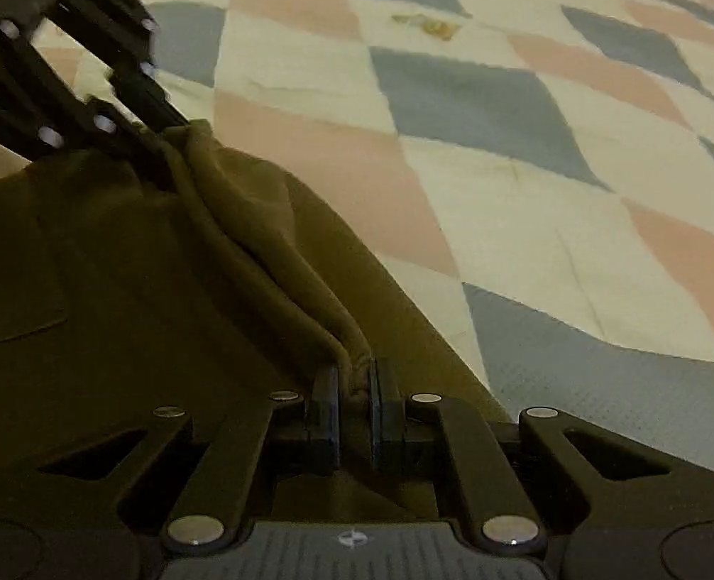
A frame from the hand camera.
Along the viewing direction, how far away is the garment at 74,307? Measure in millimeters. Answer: 182 millimeters.
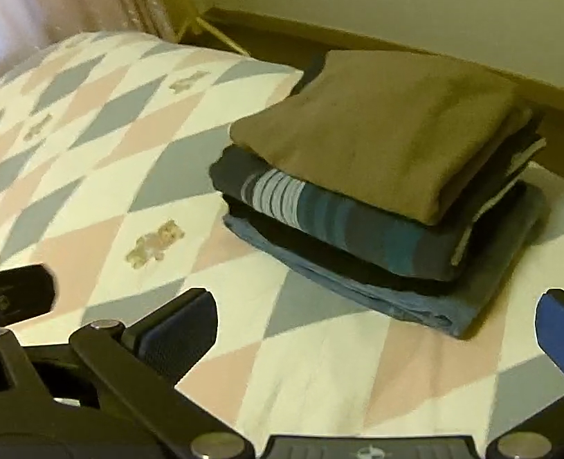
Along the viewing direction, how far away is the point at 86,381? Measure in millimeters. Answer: 84 millimeters.
